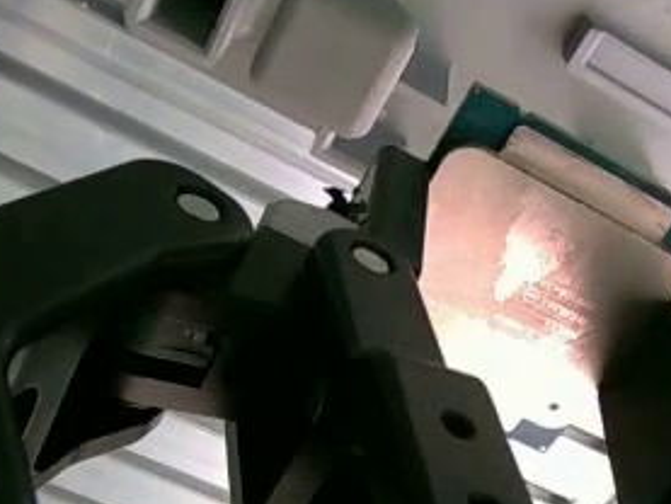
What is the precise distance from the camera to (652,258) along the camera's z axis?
140mm

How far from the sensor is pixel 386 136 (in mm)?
361

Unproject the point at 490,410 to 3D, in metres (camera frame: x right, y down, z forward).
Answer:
(0.014, 0.015, 0.088)

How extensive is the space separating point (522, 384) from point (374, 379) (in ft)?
0.237

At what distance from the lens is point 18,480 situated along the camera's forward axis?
6.9 cm

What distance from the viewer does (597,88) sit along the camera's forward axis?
1.140 feet

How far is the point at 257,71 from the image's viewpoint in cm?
21.7

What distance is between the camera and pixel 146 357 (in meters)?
0.106

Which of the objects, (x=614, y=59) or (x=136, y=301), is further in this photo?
(x=614, y=59)

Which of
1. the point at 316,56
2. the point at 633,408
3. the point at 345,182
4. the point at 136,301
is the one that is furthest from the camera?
the point at 345,182

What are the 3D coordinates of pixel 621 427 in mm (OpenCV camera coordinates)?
(44, 27, 142)

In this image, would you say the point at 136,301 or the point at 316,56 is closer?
the point at 136,301

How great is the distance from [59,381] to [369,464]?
3.3 cm

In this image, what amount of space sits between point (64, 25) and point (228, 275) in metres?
0.291

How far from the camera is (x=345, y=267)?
0.345 ft

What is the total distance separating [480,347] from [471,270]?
0.55 inches

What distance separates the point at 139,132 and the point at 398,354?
311 millimetres

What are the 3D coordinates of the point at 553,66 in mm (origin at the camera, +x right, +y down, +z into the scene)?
(79, -67, 346)

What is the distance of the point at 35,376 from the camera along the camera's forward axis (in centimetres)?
8.9

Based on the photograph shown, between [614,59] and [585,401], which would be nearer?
[585,401]

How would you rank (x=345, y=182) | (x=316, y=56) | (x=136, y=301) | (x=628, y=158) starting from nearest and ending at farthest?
(x=136, y=301) → (x=316, y=56) → (x=628, y=158) → (x=345, y=182)

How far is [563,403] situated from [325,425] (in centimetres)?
7.4

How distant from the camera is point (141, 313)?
0.336 feet
